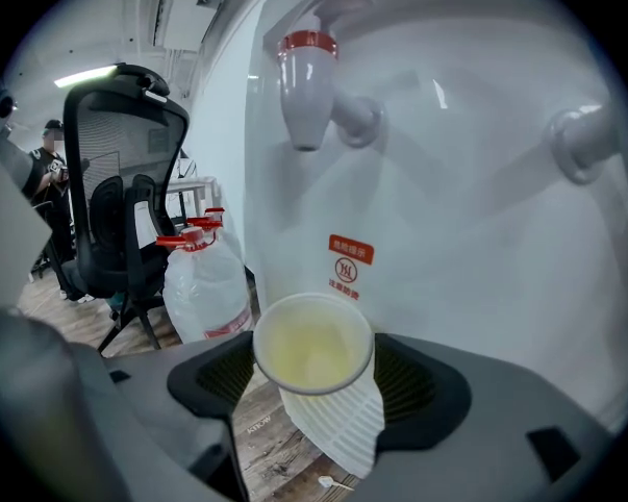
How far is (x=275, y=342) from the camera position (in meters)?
0.086

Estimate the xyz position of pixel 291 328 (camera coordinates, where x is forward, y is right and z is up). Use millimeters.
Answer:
(94, -15, -49)

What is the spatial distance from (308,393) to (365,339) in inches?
1.69

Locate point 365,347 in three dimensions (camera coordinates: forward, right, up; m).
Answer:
(0.080, 0.029, -0.055)

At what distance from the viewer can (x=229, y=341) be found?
6.8 centimetres

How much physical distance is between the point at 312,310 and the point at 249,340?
0.042m

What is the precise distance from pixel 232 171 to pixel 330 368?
1.026 metres

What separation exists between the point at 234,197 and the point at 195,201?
3.930 ft

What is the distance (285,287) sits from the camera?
123 mm

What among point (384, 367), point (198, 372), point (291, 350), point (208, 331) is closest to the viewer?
point (198, 372)

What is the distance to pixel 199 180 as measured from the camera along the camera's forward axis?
40.89 inches

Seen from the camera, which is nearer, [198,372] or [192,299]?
[198,372]

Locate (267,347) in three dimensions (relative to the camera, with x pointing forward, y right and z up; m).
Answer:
(0.081, -0.027, -0.056)

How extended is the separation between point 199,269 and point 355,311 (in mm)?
404

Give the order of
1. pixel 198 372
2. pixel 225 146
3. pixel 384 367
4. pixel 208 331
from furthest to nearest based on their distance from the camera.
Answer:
pixel 225 146 > pixel 208 331 > pixel 384 367 > pixel 198 372

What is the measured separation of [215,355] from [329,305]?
69mm

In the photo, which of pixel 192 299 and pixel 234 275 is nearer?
pixel 192 299

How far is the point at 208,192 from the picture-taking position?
44.10 inches

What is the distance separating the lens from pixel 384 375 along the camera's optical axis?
6.5cm

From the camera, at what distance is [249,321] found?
525 millimetres

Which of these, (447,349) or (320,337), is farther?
(320,337)

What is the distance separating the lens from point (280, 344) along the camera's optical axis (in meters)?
0.087

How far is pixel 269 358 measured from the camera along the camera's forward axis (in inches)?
3.01
